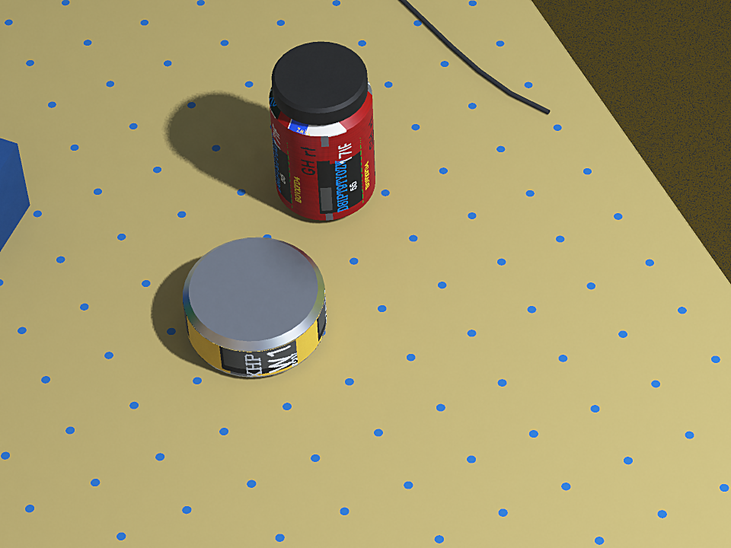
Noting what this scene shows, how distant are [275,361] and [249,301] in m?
0.039

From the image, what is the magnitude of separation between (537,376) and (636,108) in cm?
118.1

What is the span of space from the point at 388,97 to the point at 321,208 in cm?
11.5

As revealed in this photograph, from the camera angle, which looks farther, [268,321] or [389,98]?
[389,98]

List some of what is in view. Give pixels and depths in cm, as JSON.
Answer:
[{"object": "can", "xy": [254, 307], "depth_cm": 154.1}]

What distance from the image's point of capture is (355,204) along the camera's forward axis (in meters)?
1.615

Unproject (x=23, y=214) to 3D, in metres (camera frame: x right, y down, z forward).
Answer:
(-0.214, -0.037, 1.633)

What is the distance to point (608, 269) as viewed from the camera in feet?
5.233

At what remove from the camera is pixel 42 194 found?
1643mm

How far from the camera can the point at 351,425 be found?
5.020ft

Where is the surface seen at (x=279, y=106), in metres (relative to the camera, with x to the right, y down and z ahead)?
(-0.051, -0.100, 1.555)

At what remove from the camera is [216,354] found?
1.539 m

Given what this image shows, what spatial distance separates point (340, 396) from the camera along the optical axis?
1.543 metres

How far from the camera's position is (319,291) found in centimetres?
154.8

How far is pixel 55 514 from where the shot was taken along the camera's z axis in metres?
1.498

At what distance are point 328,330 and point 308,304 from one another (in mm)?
37

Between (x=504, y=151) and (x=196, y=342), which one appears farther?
(x=504, y=151)
